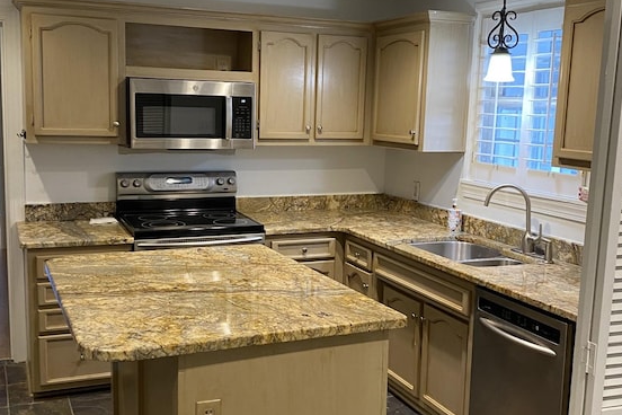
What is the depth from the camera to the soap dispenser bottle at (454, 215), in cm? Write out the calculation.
Edge pixels: (454, 198), (454, 238)
Physical size parallel to the image plane ≈ 24.5 cm
Size in pixels = 238 - 198 = 40 px
Focal length ≈ 720 px
Depth = focal length · physical size / size in pixels = 720 · 24.5 / 40 = 441.0 cm
